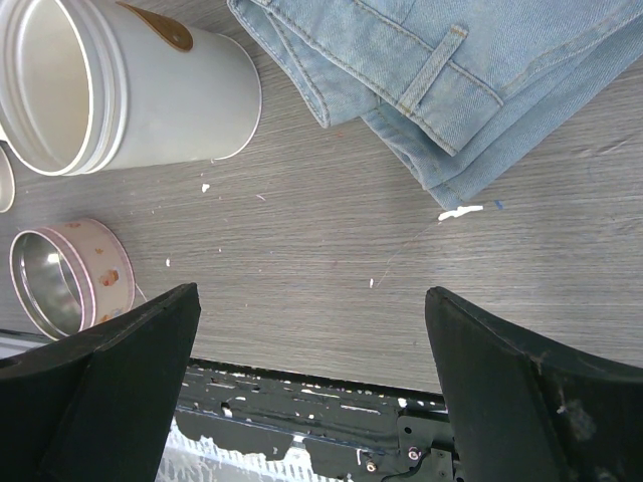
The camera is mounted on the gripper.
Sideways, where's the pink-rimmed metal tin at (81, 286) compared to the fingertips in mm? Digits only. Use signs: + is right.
-246
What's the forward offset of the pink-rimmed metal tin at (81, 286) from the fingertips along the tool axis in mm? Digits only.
151
